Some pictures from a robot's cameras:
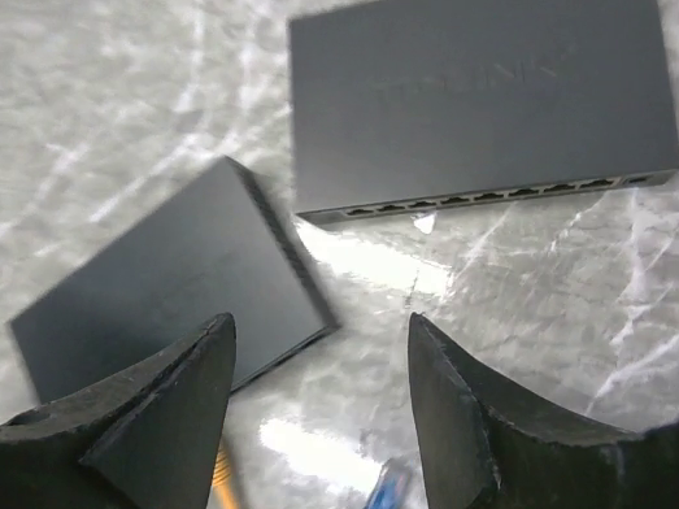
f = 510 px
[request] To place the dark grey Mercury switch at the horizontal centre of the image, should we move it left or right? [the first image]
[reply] left
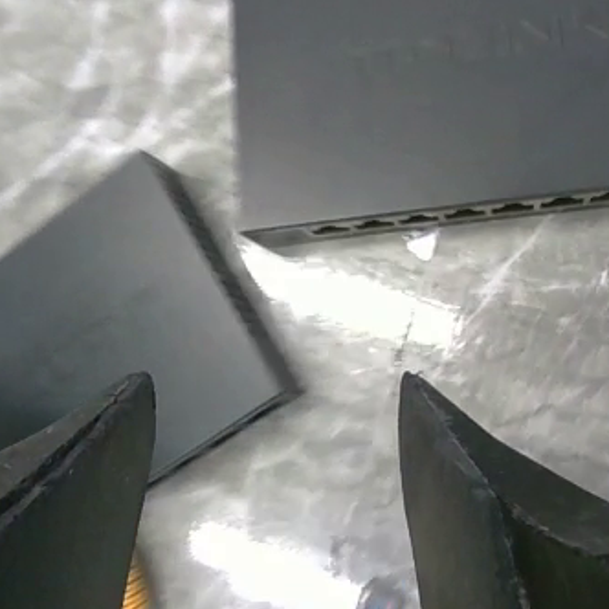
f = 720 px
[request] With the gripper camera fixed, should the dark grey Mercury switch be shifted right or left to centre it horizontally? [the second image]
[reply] left
